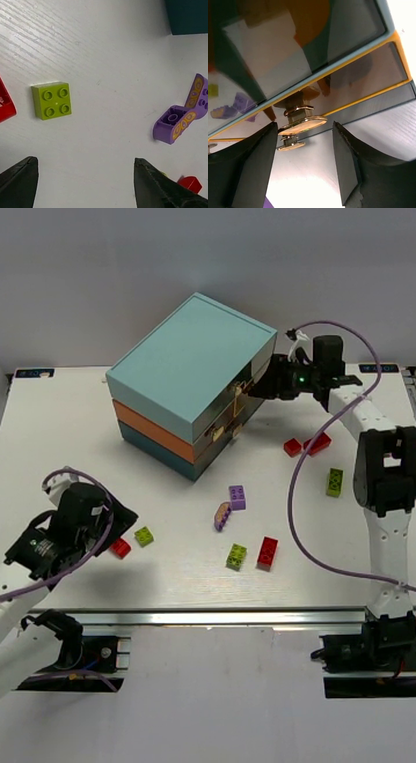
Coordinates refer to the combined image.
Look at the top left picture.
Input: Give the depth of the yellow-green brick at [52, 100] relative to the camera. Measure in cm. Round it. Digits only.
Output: 25
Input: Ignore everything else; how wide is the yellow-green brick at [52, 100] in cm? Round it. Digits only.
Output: 3
